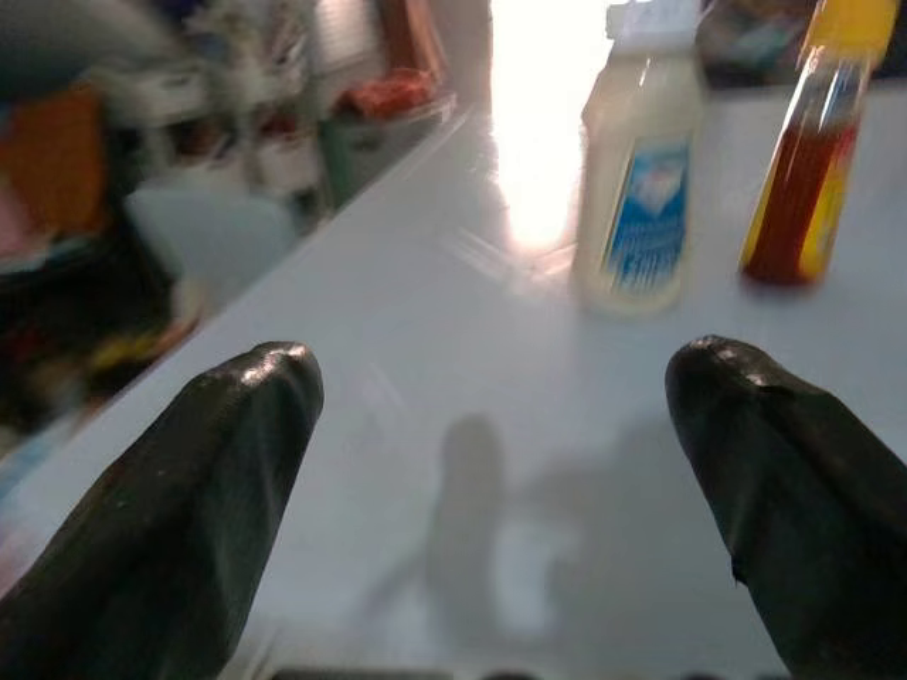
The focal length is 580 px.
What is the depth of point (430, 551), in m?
0.189
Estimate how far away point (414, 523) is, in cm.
19.9
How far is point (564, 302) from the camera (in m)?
0.311
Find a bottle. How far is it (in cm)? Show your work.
Pixel: (644, 109)
Endpoints: (587, 148), (690, 160)
Size in pixels = √((690 − 587)² + (160 − 148)²) = 104 px
Actual size ≈ 4.2 cm
Distance = focal length × actual size ÷ size in pixels = 580 × 4.2 ÷ 104 = 23.4 cm
